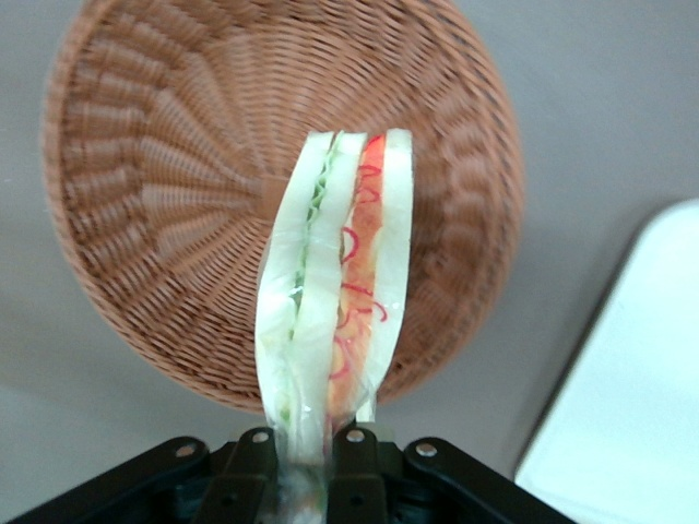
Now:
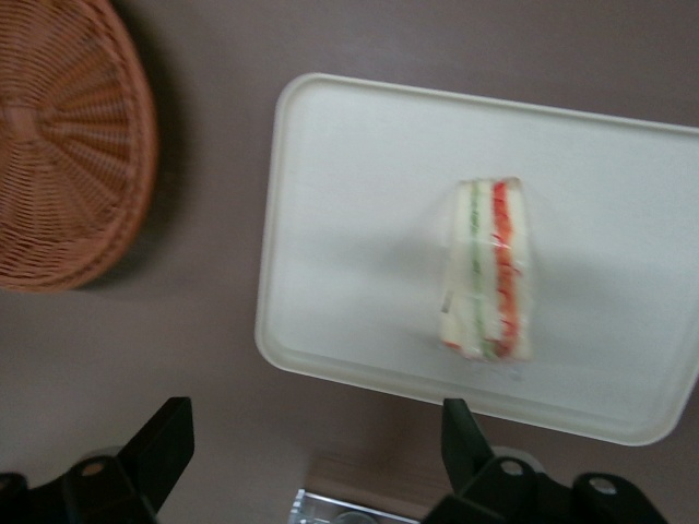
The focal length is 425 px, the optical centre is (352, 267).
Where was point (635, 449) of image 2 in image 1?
out of view
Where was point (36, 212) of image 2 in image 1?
hidden
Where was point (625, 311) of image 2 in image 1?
out of view
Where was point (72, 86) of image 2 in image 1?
hidden
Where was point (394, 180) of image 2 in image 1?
out of view
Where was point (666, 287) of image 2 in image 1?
out of view
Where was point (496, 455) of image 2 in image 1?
on the gripper
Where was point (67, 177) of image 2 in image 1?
hidden
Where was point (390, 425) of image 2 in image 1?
out of view
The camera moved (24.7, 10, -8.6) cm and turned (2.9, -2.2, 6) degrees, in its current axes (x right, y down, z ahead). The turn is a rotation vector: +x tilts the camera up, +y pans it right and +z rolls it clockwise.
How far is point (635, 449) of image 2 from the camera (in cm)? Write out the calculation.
In image 1: out of view, so can't triangulate
Depth by eye ≈ 37.8 cm
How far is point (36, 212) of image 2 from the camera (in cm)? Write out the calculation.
In image 1: hidden, so can't triangulate
Depth by eye ≈ 40.1 cm
